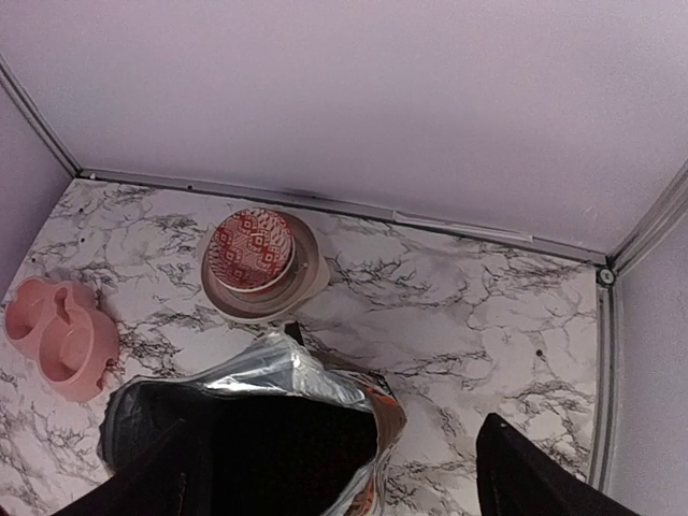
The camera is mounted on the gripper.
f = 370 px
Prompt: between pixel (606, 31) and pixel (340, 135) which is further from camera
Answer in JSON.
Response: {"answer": "pixel (340, 135)"}

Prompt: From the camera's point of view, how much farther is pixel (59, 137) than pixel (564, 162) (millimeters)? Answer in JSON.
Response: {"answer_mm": 275}

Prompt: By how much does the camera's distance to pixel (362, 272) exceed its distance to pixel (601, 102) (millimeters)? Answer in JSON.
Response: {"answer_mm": 220}

